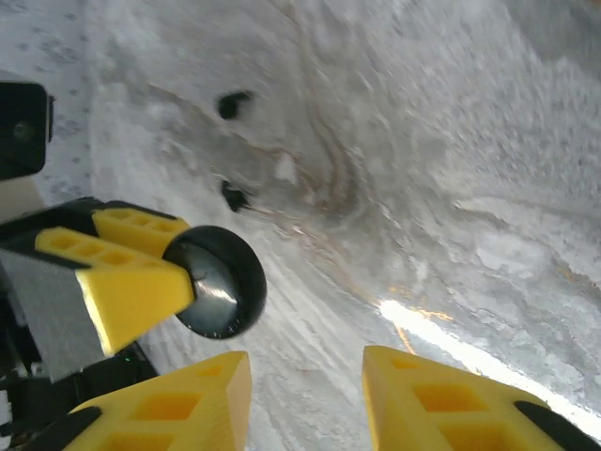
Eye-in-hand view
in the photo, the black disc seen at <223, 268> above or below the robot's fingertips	above
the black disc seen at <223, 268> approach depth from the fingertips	49 mm
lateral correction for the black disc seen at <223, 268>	left
